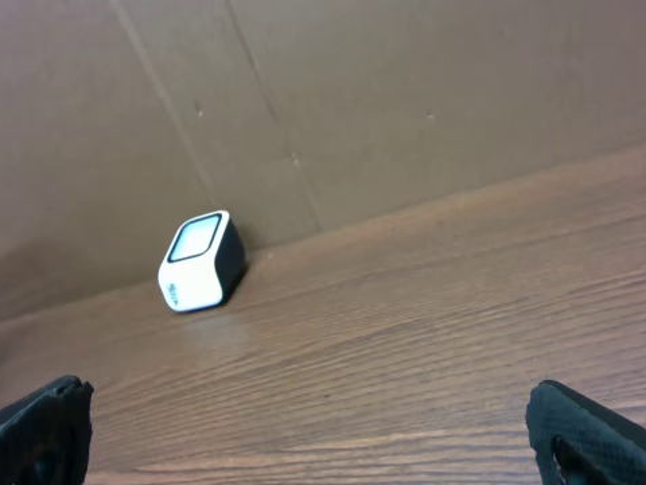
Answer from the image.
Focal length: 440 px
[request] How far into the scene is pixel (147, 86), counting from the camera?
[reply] Maybe 604 mm.
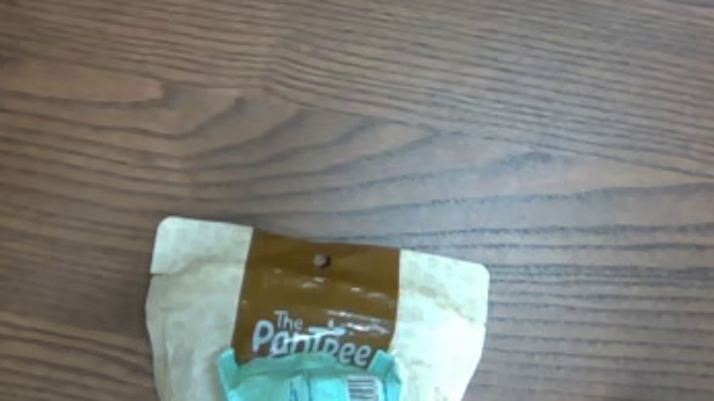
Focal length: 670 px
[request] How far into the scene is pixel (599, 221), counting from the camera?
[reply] Maybe 324 mm.
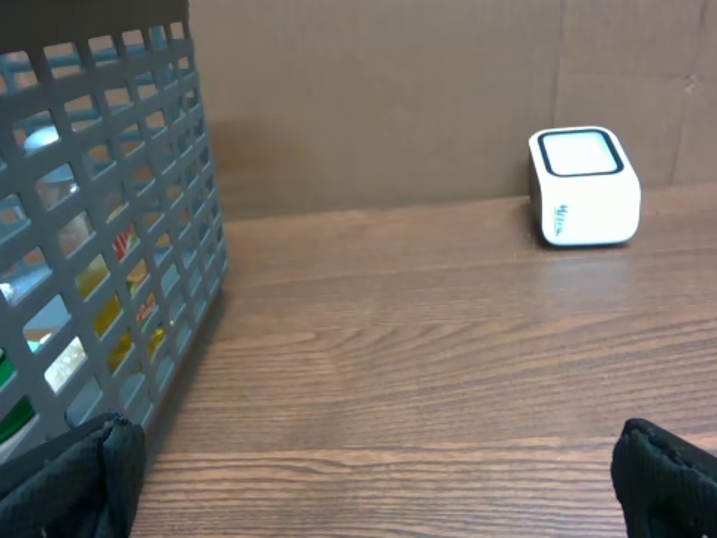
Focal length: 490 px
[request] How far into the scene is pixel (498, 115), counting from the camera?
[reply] Maybe 565 mm.
